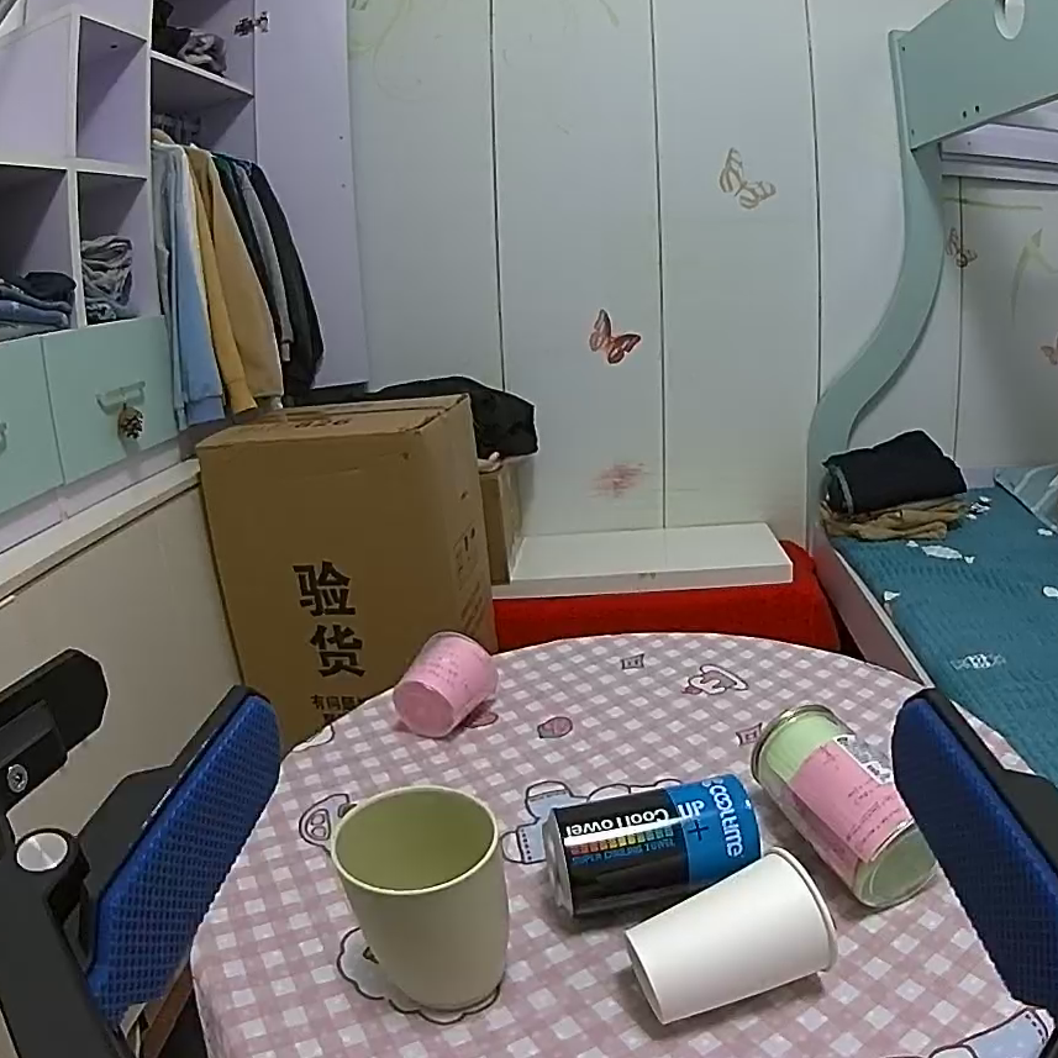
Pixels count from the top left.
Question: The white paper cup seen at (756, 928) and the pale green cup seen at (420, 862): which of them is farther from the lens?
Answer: It would be the pale green cup.

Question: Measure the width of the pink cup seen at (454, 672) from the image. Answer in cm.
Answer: It measures about 6.0 centimetres.

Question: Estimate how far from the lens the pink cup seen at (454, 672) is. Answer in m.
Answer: Maybe 0.580 metres.

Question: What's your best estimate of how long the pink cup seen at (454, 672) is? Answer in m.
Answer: I'd guess 0.088 metres.

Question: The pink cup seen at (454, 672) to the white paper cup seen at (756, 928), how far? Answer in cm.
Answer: Around 33.6 centimetres.

